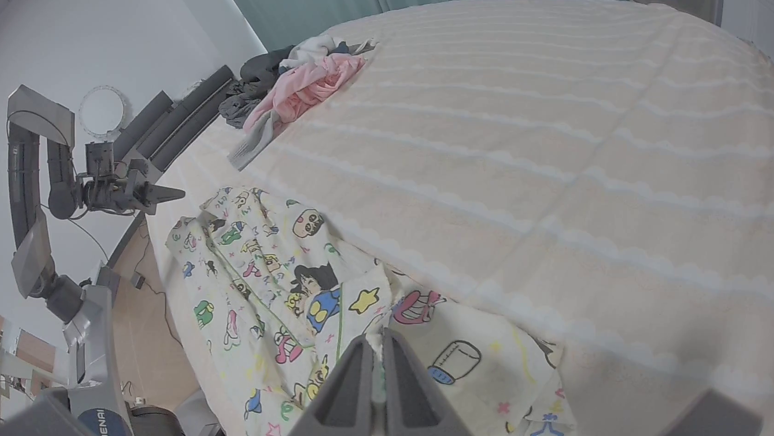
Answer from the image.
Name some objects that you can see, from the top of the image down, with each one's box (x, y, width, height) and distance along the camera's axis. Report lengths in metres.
1. dark gray garment: [240, 46, 54, 36]; 0.566 m
2. pink garment: [243, 53, 122, 79]; 0.506 m
3. dark gray garment: [219, 81, 54, 48]; 0.693 m
4. dark gray garment: [228, 110, 52, 60]; 0.539 m

